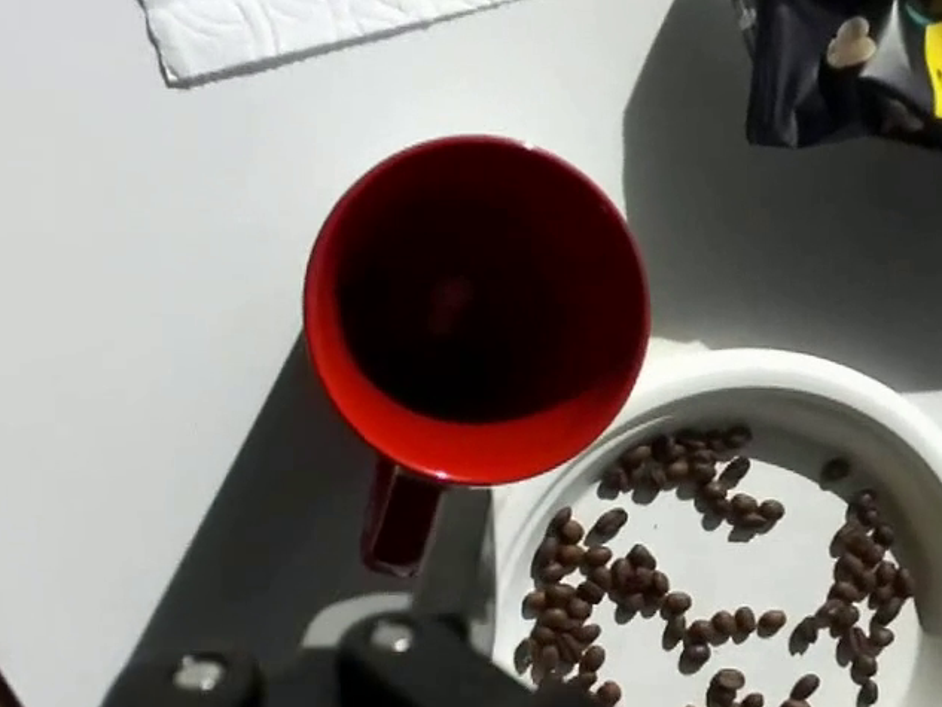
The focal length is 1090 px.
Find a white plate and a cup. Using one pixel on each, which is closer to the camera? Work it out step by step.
White plate: pixel (820, 411), depth ~ 42.0 cm
Cup: pixel (476, 302), depth ~ 36.5 cm
Depths: 36.5 < 42.0
Closer: cup
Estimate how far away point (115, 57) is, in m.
0.349
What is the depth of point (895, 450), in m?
0.428
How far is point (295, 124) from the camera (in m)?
0.366
